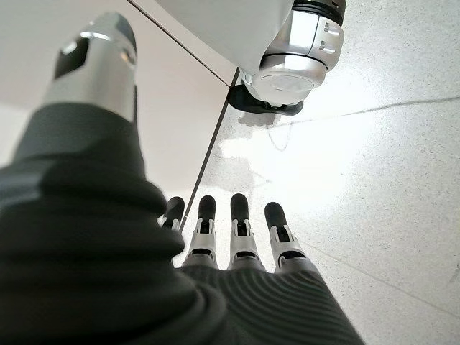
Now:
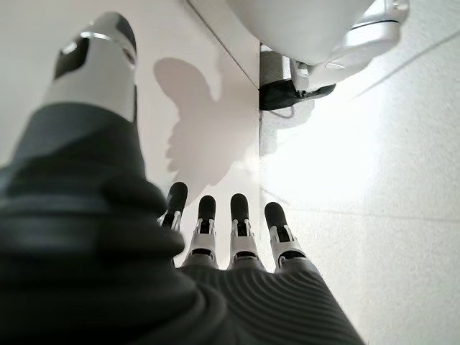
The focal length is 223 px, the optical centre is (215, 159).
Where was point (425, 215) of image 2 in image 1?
[325, 248]
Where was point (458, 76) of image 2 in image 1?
[403, 142]
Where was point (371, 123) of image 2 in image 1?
[316, 155]
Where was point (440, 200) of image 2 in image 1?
[342, 240]
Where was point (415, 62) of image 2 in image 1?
[373, 116]
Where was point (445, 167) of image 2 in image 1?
[358, 215]
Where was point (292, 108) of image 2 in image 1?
[257, 115]
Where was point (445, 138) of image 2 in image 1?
[368, 191]
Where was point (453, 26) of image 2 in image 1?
[420, 96]
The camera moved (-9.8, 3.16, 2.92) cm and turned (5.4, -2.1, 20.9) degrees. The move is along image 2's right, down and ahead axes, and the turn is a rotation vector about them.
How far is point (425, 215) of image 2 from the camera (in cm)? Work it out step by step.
Match in image 1: (325, 248)
Lens distortion: too large to triangulate
Depth ≈ 50.1 cm
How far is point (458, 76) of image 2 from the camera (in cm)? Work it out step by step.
Match in image 1: (403, 142)
Lens distortion: too large to triangulate
Depth ≈ 46.9 cm
